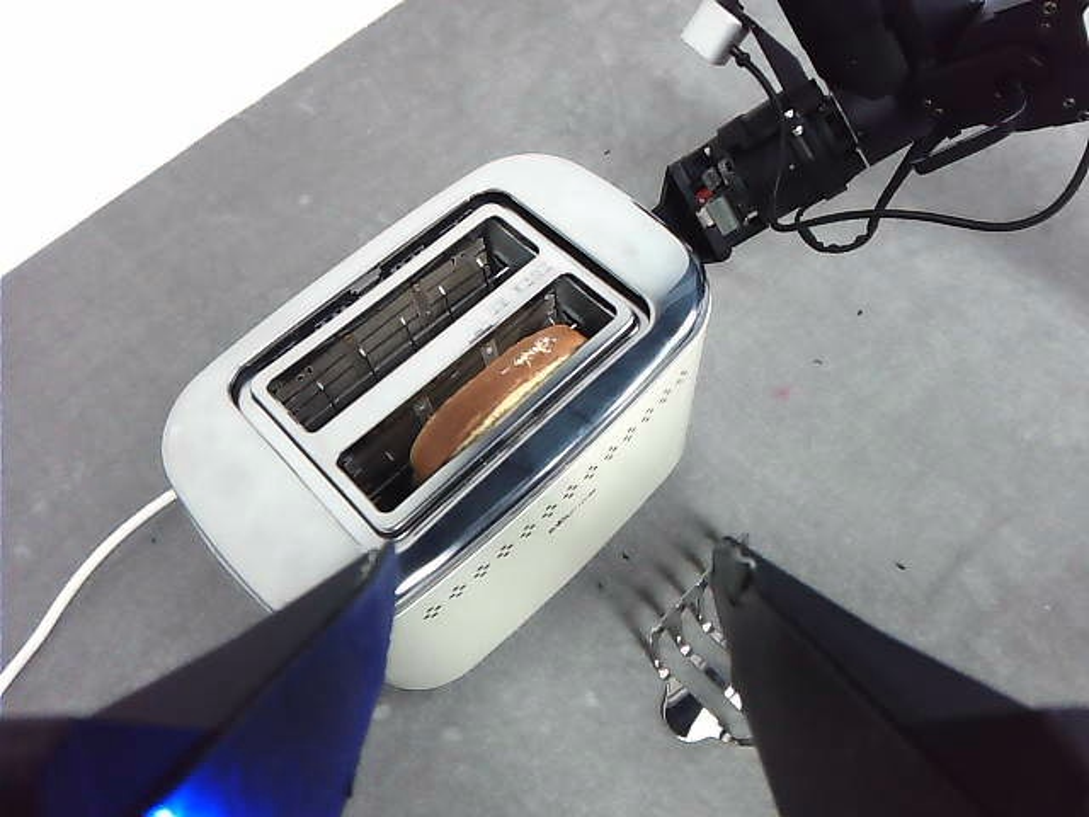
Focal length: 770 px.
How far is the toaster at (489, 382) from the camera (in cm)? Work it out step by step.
True size ≈ 24.9 cm
Edges: (253, 594), (665, 226)
Size in the image = √((665 - 253)² + (594 - 226)²) = 552 px
Depth = focal length × true size / size in the image = 770 × 24.9 / 552 = 34.7 cm
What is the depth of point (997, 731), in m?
0.062
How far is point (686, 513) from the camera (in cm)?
50.0
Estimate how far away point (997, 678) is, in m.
0.440
